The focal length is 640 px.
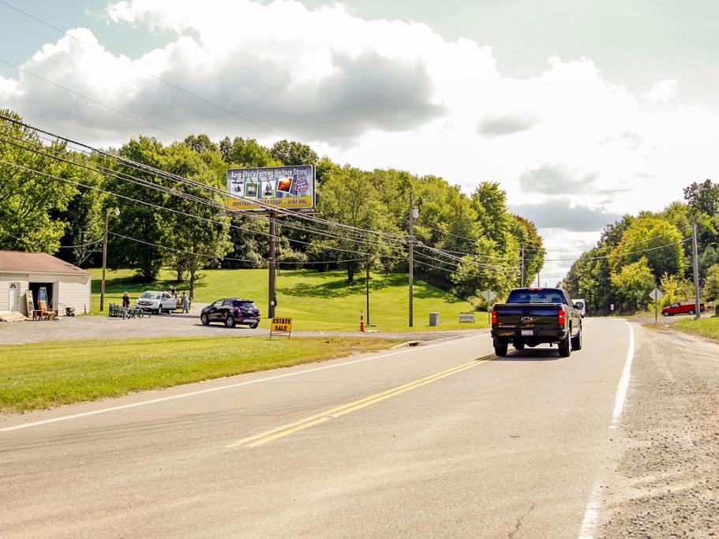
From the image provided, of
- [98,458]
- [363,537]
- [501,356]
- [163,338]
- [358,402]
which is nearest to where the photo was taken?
[363,537]

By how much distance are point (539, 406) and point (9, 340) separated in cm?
2585

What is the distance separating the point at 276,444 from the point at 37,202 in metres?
61.4

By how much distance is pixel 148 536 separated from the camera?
4743 millimetres

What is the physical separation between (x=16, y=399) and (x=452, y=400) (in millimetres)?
7833

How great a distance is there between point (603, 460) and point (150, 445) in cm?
532

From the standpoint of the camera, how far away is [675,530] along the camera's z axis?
4.89m

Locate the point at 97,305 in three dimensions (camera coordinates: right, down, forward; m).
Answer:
(-25.18, 3.49, 60.99)

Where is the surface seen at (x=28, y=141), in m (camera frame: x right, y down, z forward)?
(-29.12, -11.23, 55.70)

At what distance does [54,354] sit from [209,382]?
8.86 metres

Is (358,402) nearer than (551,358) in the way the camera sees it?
Yes

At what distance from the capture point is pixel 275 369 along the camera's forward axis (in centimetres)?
1757

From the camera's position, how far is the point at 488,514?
5260mm

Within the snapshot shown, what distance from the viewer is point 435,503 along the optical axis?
5541 mm

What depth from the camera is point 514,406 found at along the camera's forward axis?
34.6ft

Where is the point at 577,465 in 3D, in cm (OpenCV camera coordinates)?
(232, 209, 681)

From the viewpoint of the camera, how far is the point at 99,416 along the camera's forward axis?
33.0 ft

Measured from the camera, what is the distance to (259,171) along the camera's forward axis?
56.3m

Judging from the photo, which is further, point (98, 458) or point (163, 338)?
point (163, 338)

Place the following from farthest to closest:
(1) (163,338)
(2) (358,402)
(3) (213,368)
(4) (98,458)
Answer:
(1) (163,338)
(3) (213,368)
(2) (358,402)
(4) (98,458)

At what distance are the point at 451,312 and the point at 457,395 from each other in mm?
67921

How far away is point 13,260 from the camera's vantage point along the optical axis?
4583 cm

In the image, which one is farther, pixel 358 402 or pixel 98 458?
pixel 358 402
